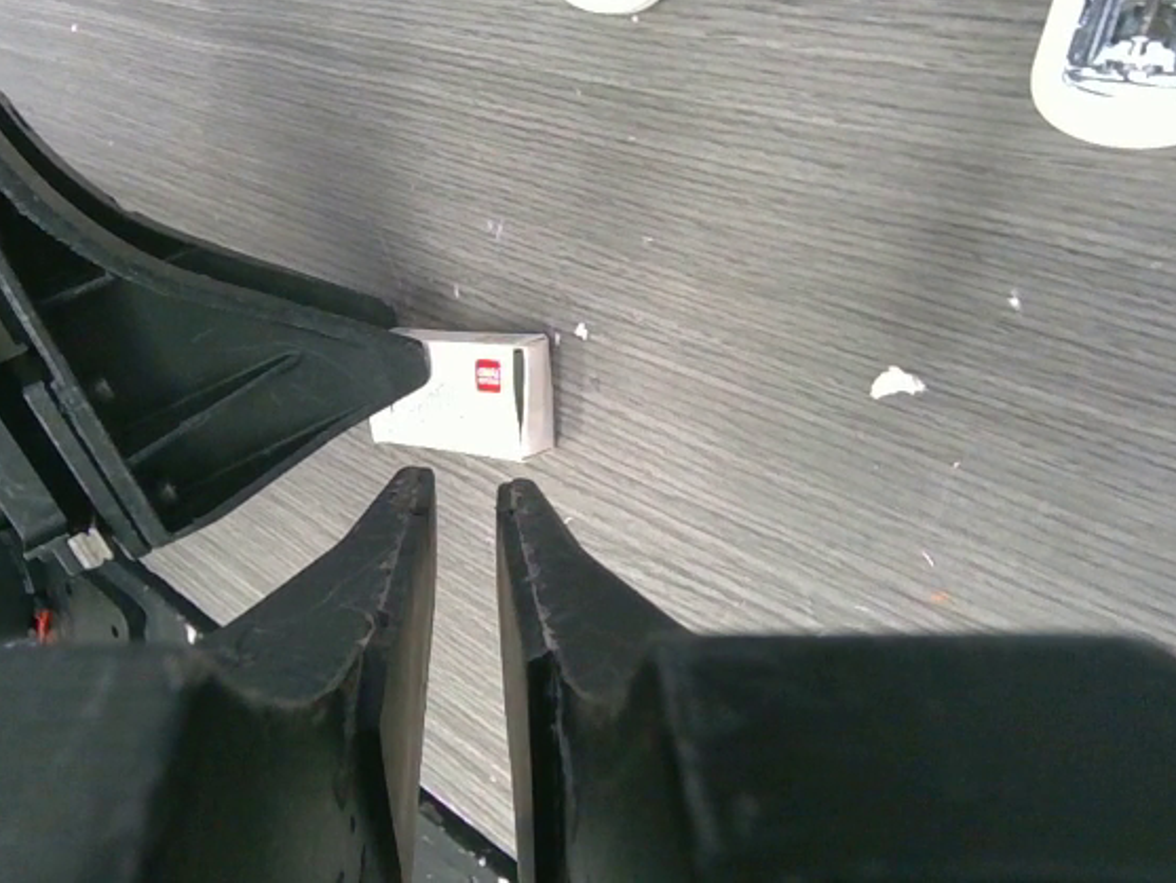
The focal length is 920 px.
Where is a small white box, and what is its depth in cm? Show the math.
Pixel: (482, 406)
Opposite edges: (461, 451), (465, 333)
Size in pixels = sqrt((465 - 461)**2 + (451 - 333)**2) = 118 px
Real size ~ 3.2 cm
Depth = focal length * real size / size in pixels = 920 * 3.2 / 118 = 24.9 cm
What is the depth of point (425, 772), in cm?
31.1
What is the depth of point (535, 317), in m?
0.239
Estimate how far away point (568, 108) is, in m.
0.218
